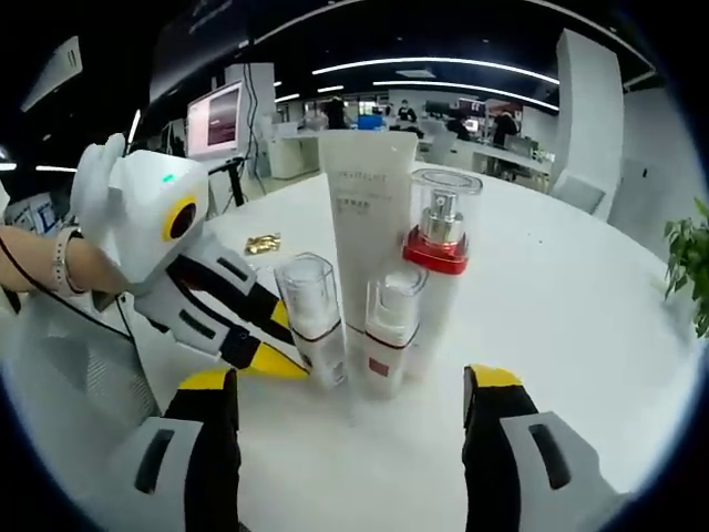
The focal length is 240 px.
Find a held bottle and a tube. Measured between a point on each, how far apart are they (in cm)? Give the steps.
Held bottle: at (314, 323), depth ≈ 12.7 cm
Tube: at (369, 211), depth ≈ 13.7 cm
Offset in the image plane ≈ 7.2 cm
Depth offset = 13.7 - 12.7 = 1.0 cm
Total distance = √(offset in the image plane² + depth offset²) = √(7.2² + 1.0²) = 7.3 cm
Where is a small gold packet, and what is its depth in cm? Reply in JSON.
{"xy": [261, 245], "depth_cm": 39.6}
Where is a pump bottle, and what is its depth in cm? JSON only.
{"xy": [440, 266], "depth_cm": 11.9}
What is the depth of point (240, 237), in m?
0.43
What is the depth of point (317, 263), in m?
0.12
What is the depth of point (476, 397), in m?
0.07
